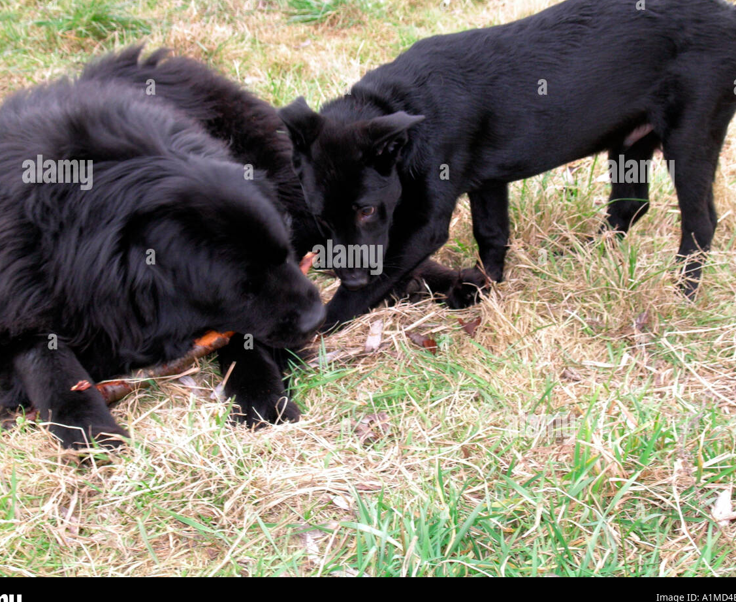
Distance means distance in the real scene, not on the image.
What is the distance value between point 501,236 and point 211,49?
2.67 m

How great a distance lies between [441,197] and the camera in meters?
3.18

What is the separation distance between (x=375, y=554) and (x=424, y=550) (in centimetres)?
13

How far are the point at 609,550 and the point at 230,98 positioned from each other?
2535mm

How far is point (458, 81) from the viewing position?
3223 mm

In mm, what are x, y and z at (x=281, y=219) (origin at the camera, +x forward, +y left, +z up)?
(2833, 321, 303)

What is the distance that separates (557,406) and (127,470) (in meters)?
1.44

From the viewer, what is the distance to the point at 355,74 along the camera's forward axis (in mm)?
4827

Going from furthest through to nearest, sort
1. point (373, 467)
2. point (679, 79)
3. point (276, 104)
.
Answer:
point (276, 104) → point (679, 79) → point (373, 467)

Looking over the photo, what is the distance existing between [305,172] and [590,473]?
1.62 meters

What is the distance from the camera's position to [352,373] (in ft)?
9.81

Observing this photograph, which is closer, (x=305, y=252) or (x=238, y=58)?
(x=305, y=252)

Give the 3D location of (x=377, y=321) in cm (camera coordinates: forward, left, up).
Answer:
(330, -4, -9)

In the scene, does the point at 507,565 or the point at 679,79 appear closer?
the point at 507,565

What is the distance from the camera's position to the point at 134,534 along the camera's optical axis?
2.21 metres

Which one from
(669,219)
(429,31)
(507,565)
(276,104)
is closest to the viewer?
(507,565)

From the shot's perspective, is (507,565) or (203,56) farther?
(203,56)

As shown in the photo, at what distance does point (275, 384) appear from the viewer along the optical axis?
9.29 feet

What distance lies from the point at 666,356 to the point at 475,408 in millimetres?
848

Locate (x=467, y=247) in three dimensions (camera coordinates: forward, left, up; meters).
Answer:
(3.86, -0.50, 0.27)

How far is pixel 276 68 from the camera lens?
498 centimetres

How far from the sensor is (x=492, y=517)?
83.9 inches

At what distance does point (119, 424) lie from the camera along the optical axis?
2680mm
